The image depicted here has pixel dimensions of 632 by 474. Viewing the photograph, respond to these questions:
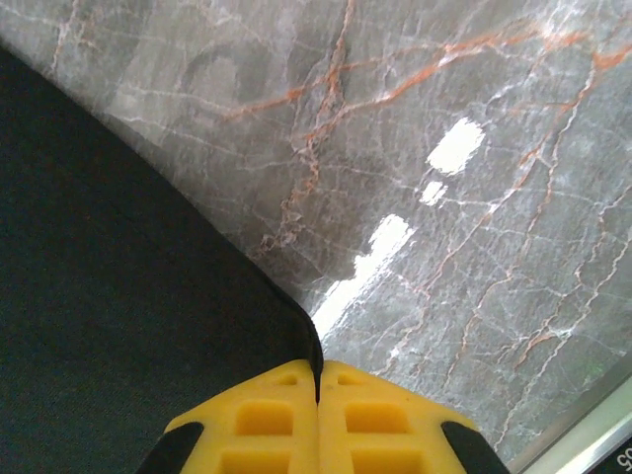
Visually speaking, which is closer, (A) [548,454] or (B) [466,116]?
(B) [466,116]

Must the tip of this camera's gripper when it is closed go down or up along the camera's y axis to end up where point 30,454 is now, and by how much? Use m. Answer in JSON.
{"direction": "down", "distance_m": 0.034}

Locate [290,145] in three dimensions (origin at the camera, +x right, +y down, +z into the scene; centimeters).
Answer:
(-0.8, -2.3, 10.1)

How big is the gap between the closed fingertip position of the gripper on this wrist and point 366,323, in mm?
34

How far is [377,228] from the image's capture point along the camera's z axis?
0.111 meters

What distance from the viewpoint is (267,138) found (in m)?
0.100

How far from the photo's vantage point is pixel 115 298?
0.101m

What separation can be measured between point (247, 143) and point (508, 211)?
77 mm

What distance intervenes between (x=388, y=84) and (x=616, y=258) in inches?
3.60

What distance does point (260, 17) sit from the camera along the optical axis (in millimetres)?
90

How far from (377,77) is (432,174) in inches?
1.18

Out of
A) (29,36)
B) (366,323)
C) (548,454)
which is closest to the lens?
(29,36)

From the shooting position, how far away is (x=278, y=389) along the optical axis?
7.5 centimetres

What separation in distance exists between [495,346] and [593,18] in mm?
98

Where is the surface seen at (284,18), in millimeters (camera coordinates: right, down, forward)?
(-8, -51, 91)

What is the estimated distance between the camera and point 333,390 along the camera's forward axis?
74mm

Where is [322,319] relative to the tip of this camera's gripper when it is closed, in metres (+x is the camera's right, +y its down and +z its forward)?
(0.000, -0.008, 0.028)

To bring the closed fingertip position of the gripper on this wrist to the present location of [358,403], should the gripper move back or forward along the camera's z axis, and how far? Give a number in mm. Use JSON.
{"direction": "back", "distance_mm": 23}

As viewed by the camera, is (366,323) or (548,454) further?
(548,454)

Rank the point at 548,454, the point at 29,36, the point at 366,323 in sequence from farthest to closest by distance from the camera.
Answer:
the point at 548,454, the point at 366,323, the point at 29,36

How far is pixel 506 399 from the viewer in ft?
0.455

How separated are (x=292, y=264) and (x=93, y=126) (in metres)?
0.062

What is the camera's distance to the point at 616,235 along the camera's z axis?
0.385 ft

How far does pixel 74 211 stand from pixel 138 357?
43 mm

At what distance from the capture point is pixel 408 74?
97mm

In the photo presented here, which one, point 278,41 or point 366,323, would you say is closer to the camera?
point 278,41

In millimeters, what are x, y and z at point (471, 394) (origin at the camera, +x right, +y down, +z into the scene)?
(54, 57, 137)
